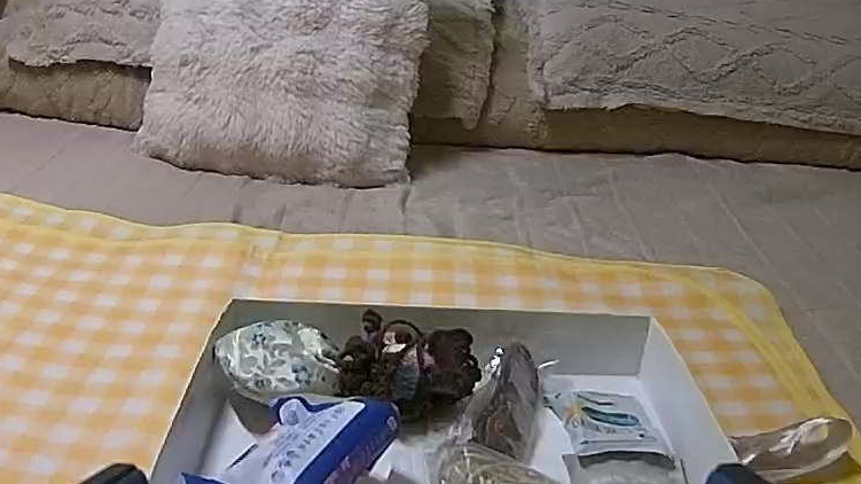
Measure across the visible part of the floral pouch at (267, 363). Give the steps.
Real span ~ 7.8 cm
Opposite edges: (222, 370), (335, 353)
Span in pixels = sqrt((335 - 222)**2 + (370 - 353)**2) = 114 px
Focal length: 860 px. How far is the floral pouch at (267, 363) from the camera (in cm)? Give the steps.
Depth = focal length * real span / span in pixels = 860 * 7.8 / 114 = 58.8 cm
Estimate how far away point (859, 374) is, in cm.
64.9
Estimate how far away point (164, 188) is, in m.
0.960
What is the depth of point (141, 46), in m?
1.105
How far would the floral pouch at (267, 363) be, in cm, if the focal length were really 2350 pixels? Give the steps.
Depth = focal length * real span / span in pixels = 2350 * 7.8 / 114 = 160.8 cm
